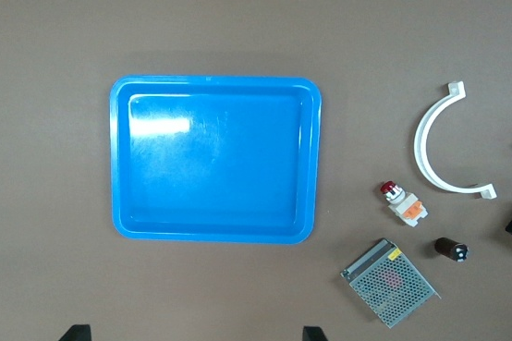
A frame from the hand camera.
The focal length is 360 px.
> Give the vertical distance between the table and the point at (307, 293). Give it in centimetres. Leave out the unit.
0.0
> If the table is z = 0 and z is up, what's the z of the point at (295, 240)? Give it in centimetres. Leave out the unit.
2.9
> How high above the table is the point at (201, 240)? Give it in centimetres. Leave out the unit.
2.7
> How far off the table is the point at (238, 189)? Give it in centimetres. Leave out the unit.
0.0
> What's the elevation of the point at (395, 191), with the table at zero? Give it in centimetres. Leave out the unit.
2.6
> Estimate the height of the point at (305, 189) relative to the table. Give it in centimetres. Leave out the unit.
2.5
